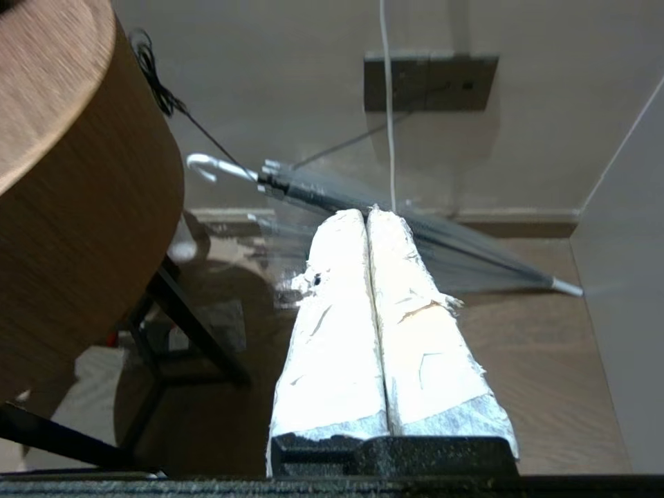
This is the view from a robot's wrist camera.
> distance from camera to pixel x=95, y=267? Roughly is fine.
322 millimetres
> Find the distance between pixel x=434, y=194 and the camera. Roughly is fine.
827 millimetres
> Can you measure pixel x=434, y=194 to pixel x=214, y=382? Roughly is fine.
522 millimetres
> In three-dimensional space, how far apart are pixel x=349, y=310 and pixel x=95, y=267? Roughly is fine.
297 millimetres
> Work out how far pixel x=395, y=259 is from the camera's viewpoint. Roughly is fine.
98 millimetres
> which is nearer, pixel x=214, y=382 or pixel x=349, y=310
Pixel x=349, y=310
> Say which is more distant from the camera: pixel x=497, y=322 or pixel x=35, y=330.
Pixel x=497, y=322
> How far is it from pixel x=395, y=259 over to pixel x=35, y=330? Roughly is fine.
309 millimetres
